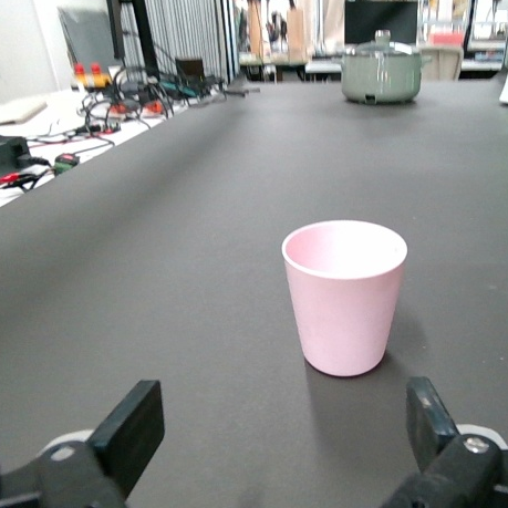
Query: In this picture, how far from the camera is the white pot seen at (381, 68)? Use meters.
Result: 1.22 meters.
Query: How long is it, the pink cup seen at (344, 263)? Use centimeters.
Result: 10 centimeters.
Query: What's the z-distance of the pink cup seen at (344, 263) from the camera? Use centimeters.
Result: 30 centimeters.
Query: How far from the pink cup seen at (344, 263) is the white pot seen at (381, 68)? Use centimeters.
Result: 107 centimeters.
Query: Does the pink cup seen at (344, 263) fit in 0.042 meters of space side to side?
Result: No.
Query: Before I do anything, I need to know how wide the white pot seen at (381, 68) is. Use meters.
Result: 0.23 meters.
